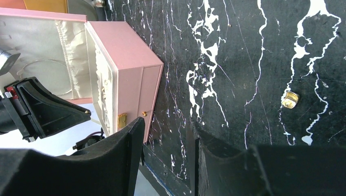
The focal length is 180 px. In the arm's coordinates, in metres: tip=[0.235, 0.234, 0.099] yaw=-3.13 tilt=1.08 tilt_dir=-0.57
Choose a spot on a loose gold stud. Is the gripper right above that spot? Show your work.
Loose gold stud: at (290, 99)
Going straight down, the gripper lands at: (232, 100)
Gap right in the picture ≈ 0.057 m
Gap up in the picture ≈ 0.019 m
Picture right, in the arm's axes = (cos(yaw), sin(yaw)) = (cos(-3.13), sin(-3.13)) = (-1.000, -0.012)
Picture up, in the arm's axes = (-sin(yaw), cos(yaw)) = (0.012, -1.000)
Move = gap right · picture right + gap up · picture up = 0.057 · (-1.000, -0.012) + 0.019 · (0.012, -1.000) = (-0.057, -0.020) m
New position = tip + move = (0.235, 0.234) + (-0.057, -0.020) = (0.178, 0.214) m
Distance to move = √((-0.057)² + (-0.020)²) = 0.060 m
Lined up (within 0.02 m)? 0.060 ≥ 0.02, so no
